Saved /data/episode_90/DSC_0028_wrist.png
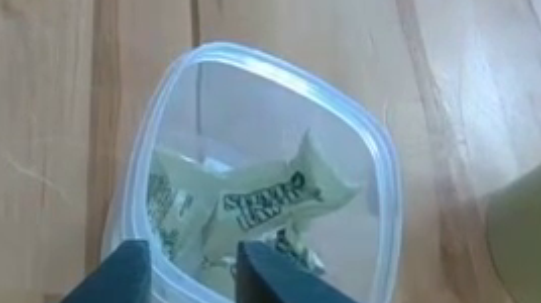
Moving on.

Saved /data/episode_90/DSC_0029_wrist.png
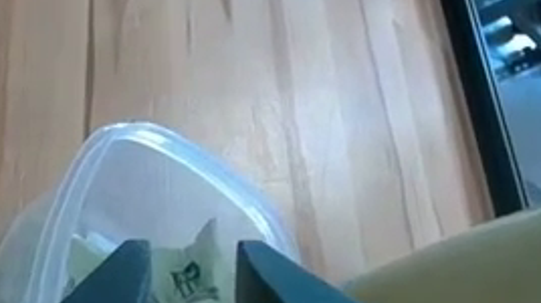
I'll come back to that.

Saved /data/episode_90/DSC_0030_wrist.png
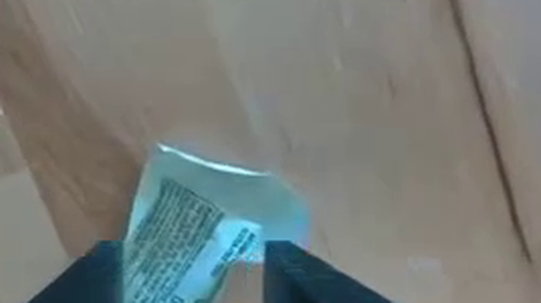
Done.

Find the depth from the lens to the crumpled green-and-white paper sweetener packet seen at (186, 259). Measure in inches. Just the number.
4.9

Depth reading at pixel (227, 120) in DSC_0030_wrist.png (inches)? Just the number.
4.7

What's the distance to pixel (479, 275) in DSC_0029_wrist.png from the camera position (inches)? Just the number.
10.9

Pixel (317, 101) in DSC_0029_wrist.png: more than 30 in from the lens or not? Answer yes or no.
no

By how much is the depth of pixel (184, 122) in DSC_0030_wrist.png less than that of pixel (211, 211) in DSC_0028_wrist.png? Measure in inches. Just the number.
4.5

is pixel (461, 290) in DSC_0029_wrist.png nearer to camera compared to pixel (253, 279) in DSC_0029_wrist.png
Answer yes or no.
no

